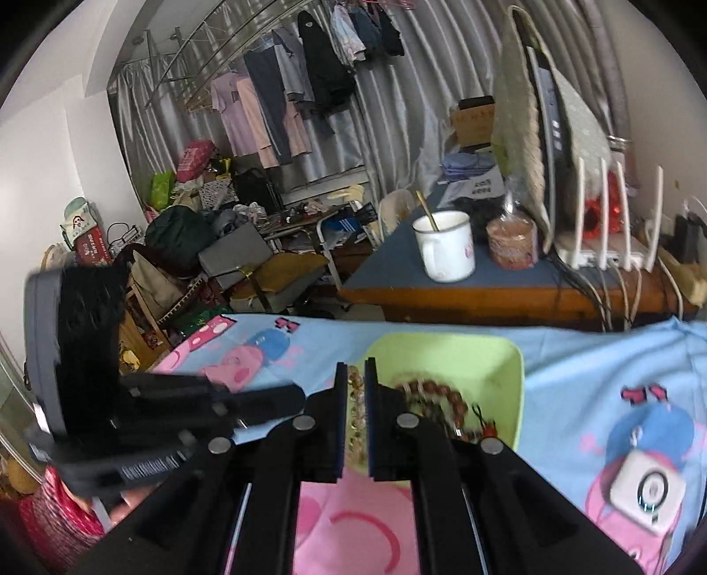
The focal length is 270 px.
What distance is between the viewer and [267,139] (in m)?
1.479

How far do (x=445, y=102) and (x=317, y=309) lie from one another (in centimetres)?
161.9

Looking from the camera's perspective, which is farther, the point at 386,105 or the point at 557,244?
the point at 386,105

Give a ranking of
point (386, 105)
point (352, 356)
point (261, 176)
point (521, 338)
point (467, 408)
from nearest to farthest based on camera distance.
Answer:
point (467, 408), point (521, 338), point (352, 356), point (386, 105), point (261, 176)

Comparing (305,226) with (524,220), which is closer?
(524,220)

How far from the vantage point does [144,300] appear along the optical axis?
1.271 m

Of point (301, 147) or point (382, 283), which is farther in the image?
point (301, 147)

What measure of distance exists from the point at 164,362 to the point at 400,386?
0.592m

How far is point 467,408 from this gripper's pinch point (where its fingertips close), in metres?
0.175

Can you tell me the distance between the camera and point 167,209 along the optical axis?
4.678 ft

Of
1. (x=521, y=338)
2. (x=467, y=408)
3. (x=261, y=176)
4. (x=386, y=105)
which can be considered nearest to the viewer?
(x=467, y=408)

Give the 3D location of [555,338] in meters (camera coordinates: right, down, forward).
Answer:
(0.265, 0.048, 0.284)

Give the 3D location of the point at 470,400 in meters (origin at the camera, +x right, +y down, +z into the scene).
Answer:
(0.125, 0.106, 0.260)

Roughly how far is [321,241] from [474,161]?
106.5 cm

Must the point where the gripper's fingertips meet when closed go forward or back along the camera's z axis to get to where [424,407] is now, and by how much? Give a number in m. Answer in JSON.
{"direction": "forward", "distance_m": 0.129}

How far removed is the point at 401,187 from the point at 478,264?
1.307 meters

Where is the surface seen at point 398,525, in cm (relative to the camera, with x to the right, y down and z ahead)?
(3.7, 19.0, 17.1)

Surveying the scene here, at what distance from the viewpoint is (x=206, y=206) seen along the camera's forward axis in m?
2.029

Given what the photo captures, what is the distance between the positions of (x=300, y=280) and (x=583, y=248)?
1427mm

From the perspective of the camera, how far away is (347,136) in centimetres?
159.7

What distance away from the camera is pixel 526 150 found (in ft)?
0.895

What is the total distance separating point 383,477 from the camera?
2.66 inches

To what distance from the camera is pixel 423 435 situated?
72 mm

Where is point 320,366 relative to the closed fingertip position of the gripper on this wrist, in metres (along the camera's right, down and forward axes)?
(-0.052, 0.059, 0.261)

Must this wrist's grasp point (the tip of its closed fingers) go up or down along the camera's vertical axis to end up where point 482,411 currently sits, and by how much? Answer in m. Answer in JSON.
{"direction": "down", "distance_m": 0.077}

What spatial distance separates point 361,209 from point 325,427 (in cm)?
113.5

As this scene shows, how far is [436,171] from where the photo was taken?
1.394 metres
